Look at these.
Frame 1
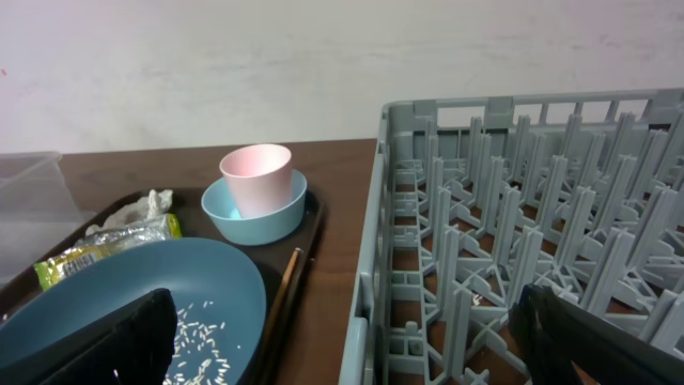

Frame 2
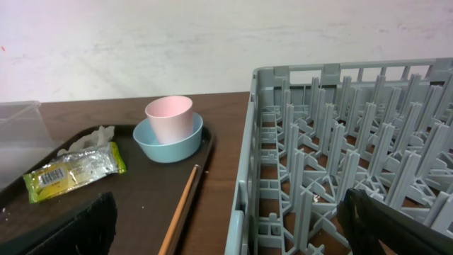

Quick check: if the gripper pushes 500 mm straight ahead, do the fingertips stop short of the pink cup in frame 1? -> nope
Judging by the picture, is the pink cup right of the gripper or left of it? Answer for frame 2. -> left
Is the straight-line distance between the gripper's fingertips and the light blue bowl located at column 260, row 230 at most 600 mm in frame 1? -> yep
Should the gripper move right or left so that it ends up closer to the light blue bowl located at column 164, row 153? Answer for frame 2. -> left
